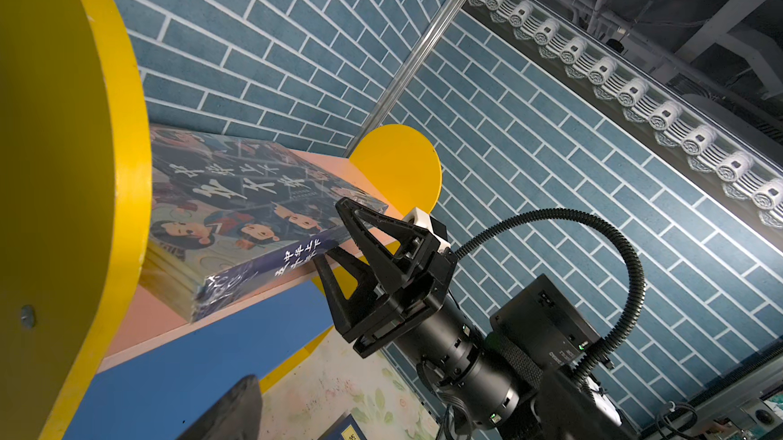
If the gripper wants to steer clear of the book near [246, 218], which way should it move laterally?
right
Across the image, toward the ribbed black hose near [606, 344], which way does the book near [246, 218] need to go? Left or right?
right
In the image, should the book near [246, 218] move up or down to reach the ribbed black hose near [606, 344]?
down
